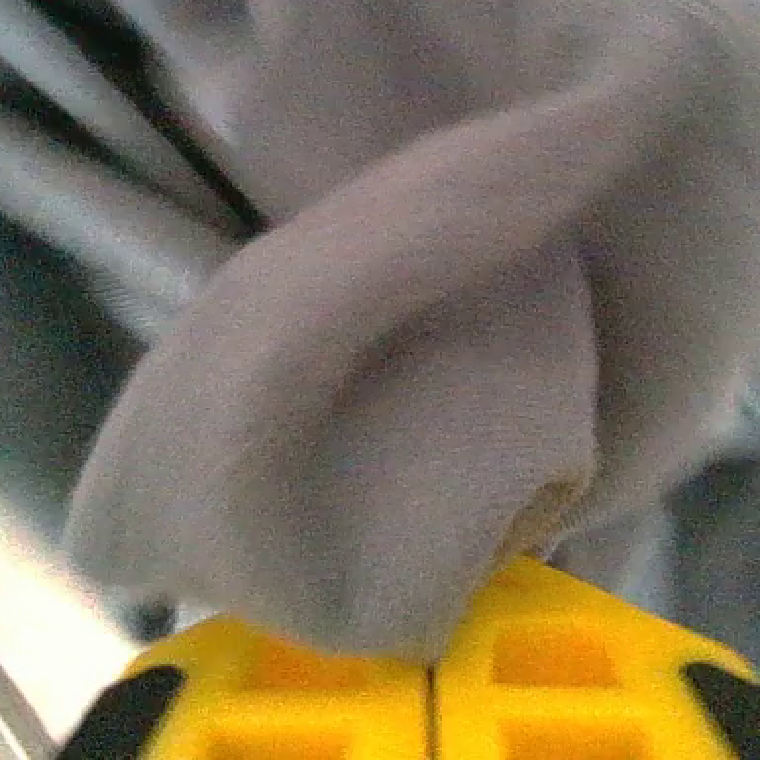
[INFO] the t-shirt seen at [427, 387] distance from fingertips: 1.4 in
